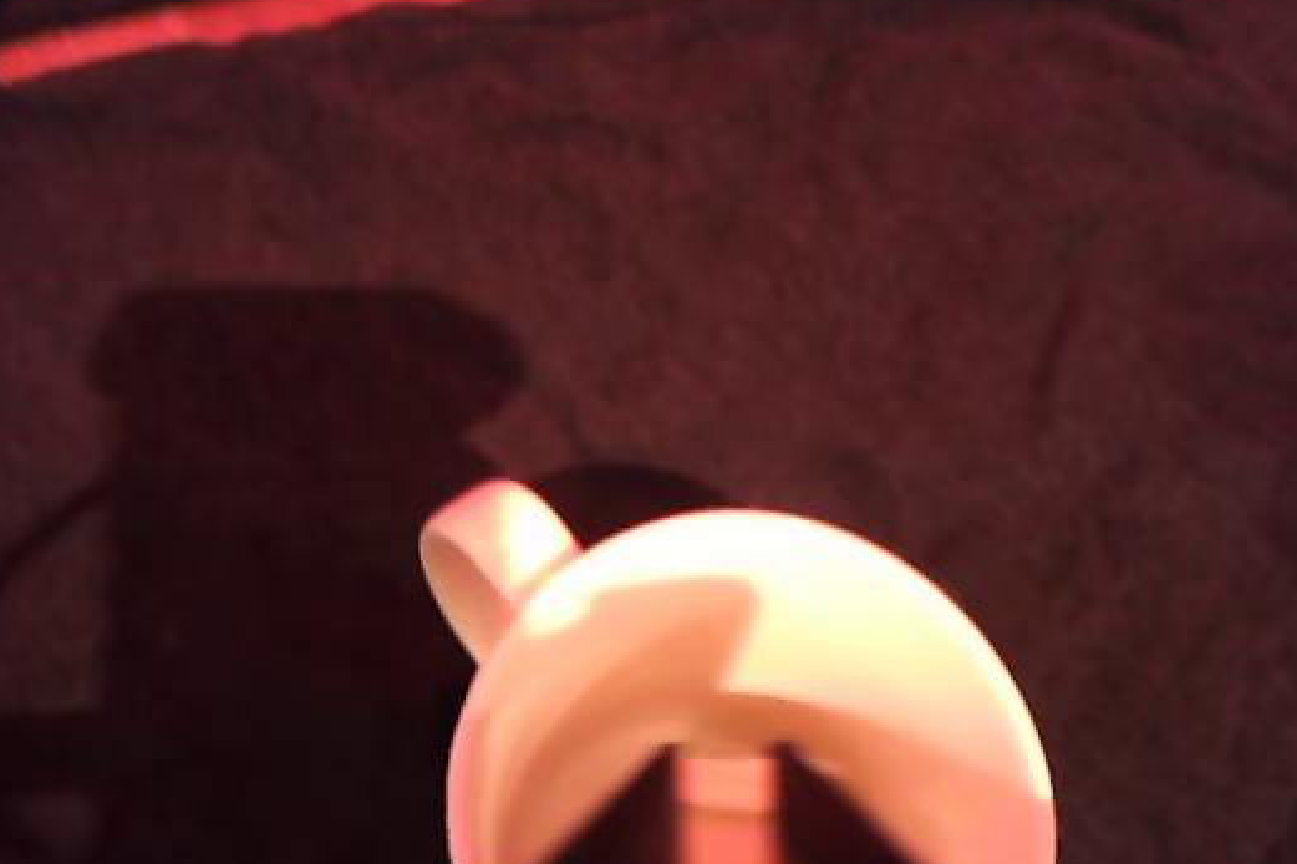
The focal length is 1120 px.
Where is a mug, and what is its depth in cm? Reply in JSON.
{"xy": [723, 633], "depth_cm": 17.2}
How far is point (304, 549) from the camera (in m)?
0.24
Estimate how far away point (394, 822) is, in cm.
21.4
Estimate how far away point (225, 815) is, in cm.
21.0
